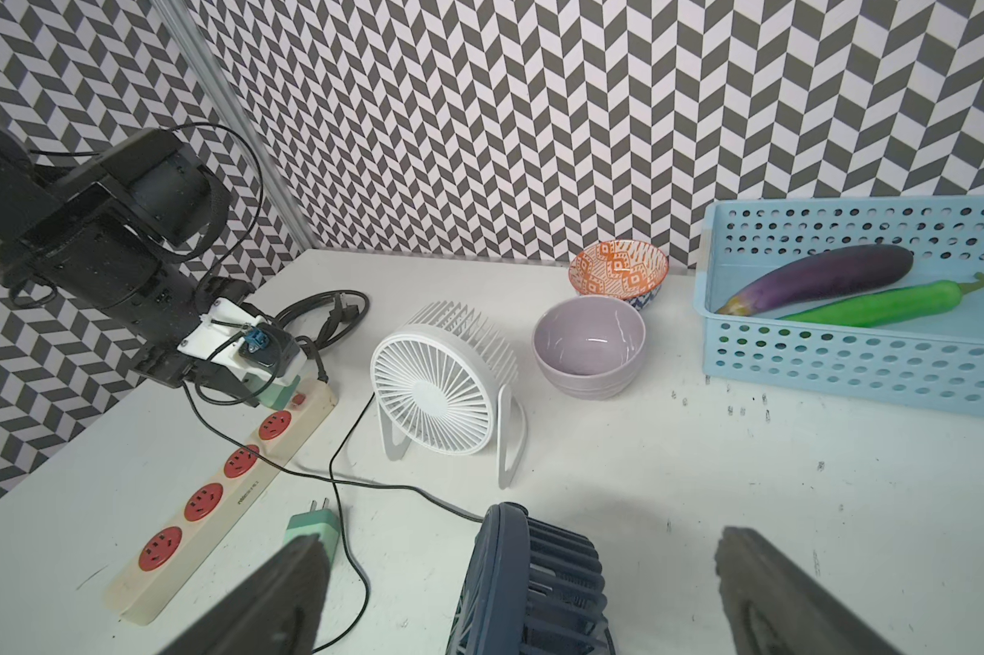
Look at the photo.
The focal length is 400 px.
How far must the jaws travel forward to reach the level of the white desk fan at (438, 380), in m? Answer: 0.219 m
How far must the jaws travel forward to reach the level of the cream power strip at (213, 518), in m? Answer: 0.203 m
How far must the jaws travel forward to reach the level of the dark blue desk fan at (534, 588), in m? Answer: 0.059 m
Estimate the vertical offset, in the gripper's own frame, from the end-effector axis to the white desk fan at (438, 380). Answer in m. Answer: 0.113 m down
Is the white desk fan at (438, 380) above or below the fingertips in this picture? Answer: above
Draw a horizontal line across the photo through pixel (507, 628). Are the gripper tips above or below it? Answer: above
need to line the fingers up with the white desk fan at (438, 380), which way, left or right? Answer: left
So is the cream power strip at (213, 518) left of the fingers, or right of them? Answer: left
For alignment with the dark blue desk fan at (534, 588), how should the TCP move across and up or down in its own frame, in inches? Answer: 0.7 in to the right, 4.5 in down
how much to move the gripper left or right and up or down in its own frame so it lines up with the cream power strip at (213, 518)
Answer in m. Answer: 0.275 m to the left, 0.254 m down
